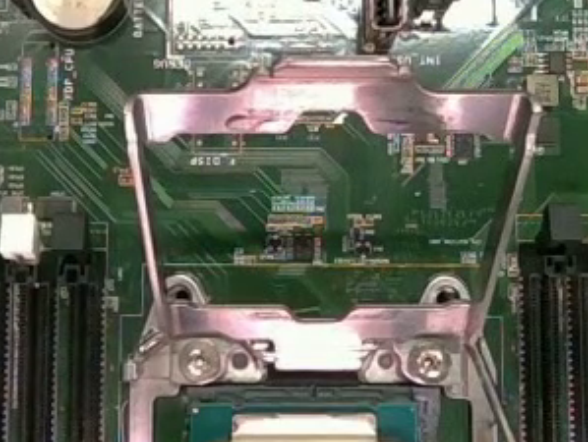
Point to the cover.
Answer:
[205, 110]

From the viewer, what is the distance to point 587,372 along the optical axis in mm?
163

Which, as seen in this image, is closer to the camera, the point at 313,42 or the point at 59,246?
the point at 59,246

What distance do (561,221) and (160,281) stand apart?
0.080 metres

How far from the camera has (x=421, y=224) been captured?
167 mm

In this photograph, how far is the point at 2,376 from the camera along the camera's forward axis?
0.160m

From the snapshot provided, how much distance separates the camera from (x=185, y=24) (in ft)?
0.550

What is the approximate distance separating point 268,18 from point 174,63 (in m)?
0.023

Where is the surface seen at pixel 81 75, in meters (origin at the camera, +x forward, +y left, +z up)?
(0.166, 0.046, 0.032)

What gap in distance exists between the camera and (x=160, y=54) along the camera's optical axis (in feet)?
0.549

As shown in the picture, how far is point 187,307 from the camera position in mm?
162

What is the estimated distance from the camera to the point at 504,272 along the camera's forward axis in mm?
166

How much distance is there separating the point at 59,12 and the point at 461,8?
8.6 centimetres

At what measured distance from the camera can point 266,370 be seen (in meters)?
0.161

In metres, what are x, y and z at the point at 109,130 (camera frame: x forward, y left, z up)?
(0.166, 0.040, 0.020)

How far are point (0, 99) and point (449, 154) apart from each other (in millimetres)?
97
